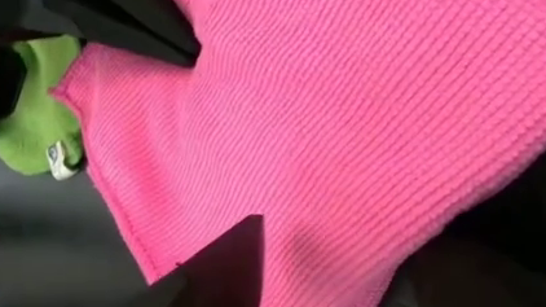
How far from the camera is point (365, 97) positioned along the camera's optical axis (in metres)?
0.100

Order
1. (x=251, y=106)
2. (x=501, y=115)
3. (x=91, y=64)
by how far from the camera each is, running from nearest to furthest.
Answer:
(x=501, y=115), (x=251, y=106), (x=91, y=64)

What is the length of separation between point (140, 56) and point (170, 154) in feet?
0.130

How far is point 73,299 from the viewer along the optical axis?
0.221 m

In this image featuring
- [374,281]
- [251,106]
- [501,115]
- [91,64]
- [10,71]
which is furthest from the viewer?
[10,71]

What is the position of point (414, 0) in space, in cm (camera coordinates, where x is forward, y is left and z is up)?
(9.0, -3.1, 3.3)

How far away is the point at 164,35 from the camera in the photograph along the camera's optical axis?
0.462 ft

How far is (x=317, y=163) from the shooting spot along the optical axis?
4.25 inches

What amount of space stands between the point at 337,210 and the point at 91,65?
0.420ft

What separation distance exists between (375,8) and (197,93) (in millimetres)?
67

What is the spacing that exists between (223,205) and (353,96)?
0.057 m

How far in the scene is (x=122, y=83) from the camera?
6.62 inches

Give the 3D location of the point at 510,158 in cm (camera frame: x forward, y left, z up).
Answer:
(7.8, -4.6, -0.1)

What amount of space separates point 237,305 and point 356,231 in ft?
0.114

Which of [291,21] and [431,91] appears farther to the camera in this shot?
[291,21]

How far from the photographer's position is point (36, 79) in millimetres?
219

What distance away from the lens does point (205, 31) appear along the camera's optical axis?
0.135m

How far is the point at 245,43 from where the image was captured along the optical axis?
124mm

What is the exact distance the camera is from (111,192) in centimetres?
17.5

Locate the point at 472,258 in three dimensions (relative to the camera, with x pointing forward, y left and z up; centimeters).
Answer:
(7.6, -3.7, -2.0)

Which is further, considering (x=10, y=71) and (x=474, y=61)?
(x=10, y=71)

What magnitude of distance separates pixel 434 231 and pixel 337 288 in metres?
0.030

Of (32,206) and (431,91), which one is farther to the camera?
(32,206)
